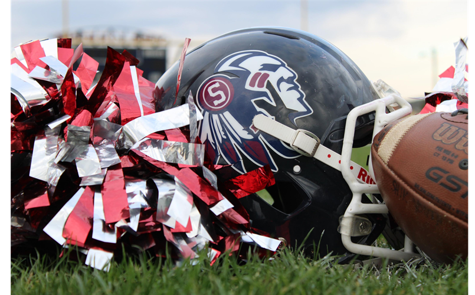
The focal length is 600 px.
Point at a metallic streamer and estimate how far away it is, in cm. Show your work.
Pixel: (156, 124)
Edge pixels: (123, 135), (199, 112)
Apparent size = √((199 − 123)² + (135 − 112)²) = 79 px
Actual size ≈ 9.9 cm
Depth = focal length × actual size ÷ apparent size = 600 × 9.9 ÷ 79 = 75.2 cm
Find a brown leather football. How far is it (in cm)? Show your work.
Pixel: (426, 180)
Edge pixels: (413, 115), (443, 262)
Apparent size = √((443 − 413)² + (262 − 115)²) = 150 px
Actual size ≈ 16.8 cm
Depth = focal length × actual size ÷ apparent size = 600 × 16.8 ÷ 150 = 67.2 cm
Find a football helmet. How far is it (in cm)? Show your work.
Pixel: (287, 131)
Edge pixels: (218, 38), (391, 257)
Apparent size = √((391 − 218)² + (257 − 38)²) = 279 px
Actual size ≈ 35.7 cm
Depth = focal length × actual size ÷ apparent size = 600 × 35.7 ÷ 279 = 76.8 cm
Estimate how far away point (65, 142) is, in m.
0.724
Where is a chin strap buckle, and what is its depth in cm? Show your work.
Pixel: (305, 143)
Edge pixels: (292, 131), (316, 150)
Apparent size = √((316 − 292)² + (150 − 131)²) = 31 px
Actual size ≈ 3.8 cm
Depth = focal length × actual size ÷ apparent size = 600 × 3.8 ÷ 31 = 73.5 cm
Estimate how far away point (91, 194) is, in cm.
70.3
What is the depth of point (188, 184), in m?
0.722
